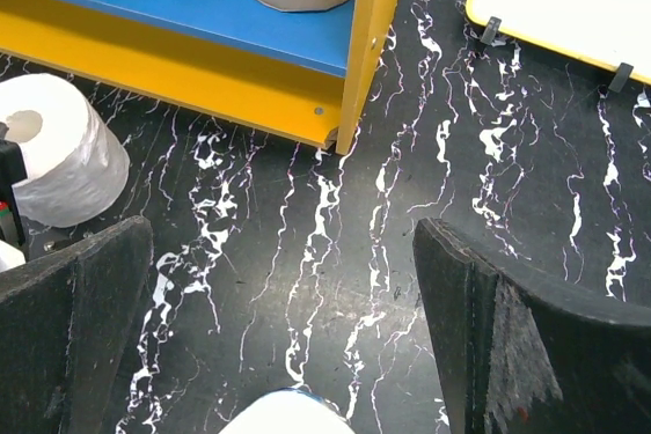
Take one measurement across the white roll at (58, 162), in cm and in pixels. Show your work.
Real span ~ 14.2 cm
Endpoints: (3, 83), (96, 215)
Span in pixels = sqrt((96 - 3)**2 + (215 - 83)**2) = 161 px
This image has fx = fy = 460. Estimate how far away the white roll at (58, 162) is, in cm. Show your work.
Depth = focal length * real span / span in pixels = 460 * 14.2 / 161 = 40.6 cm
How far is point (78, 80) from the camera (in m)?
0.517
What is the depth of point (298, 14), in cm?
37.1
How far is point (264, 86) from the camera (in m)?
0.499
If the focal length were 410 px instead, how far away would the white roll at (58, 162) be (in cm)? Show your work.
Depth = focal length * real span / span in pixels = 410 * 14.2 / 161 = 36.2 cm
